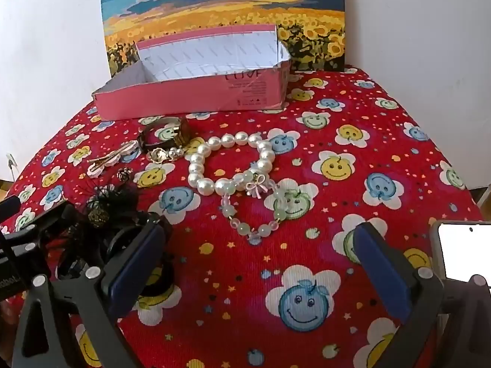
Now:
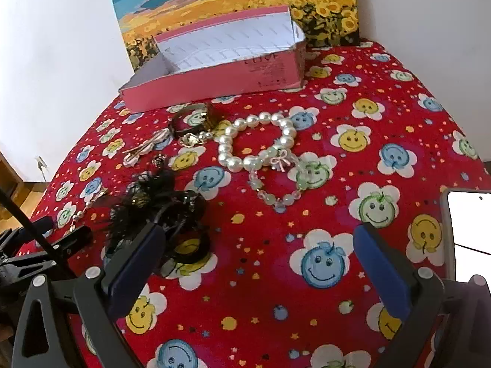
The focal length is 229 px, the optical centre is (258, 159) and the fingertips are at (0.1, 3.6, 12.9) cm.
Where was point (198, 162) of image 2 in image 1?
[166, 181]
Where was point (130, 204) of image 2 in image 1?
[87, 222]
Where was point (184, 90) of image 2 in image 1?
[159, 101]
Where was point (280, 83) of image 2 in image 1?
[260, 103]
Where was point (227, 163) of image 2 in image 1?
[197, 184]
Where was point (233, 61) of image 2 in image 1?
[213, 75]
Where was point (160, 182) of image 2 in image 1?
[122, 199]
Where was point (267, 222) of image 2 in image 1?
[239, 254]
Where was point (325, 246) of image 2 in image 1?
[306, 285]
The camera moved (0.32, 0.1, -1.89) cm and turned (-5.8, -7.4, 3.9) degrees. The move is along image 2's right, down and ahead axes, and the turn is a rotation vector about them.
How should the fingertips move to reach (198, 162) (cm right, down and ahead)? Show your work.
Same point in image 1: (166, 181)
Lens distortion: small
Without the rotation = (166, 181) rotated by (5.8, 7.4, -3.9) degrees = (200, 162)
Shift in x = 200 - 198 = 2 px, too small to triangulate
Depth ≈ 21.2 cm
Right of the camera = (x - centre x) * depth / focal length = (198 - 258) * 21.2 / 229 = -5.6 cm
Down from the camera = (y - centre y) * depth / focal length = (162 - 159) * 21.2 / 229 = 0.3 cm
Offset = (right, down, depth) - fingertips = (-5.6, 0.3, 21.2) - (0.1, 3.6, 12.9) = (-5.7, -3.3, 8.3) cm
If I closed now, would that point be between the fingertips? no
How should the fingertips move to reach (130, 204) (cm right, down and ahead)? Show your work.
Same point in image 1: (87, 222)
Lens distortion: too large to triangulate
Depth ≈ 13.7 cm
Right of the camera ≈ -8.7 cm
Down from the camera ≈ 3.1 cm
Offset = (right, down, depth) - fingertips = (-8.7, 3.1, 13.7) - (0.1, 3.6, 12.9) = (-8.8, -0.5, 0.8) cm
If I closed now, would that point be between the fingertips? no
